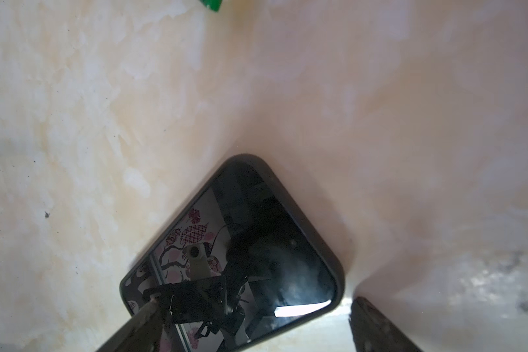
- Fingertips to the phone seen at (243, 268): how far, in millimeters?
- The phone seen at (243, 268) sits 18 millimeters from the gripper's fingertips.
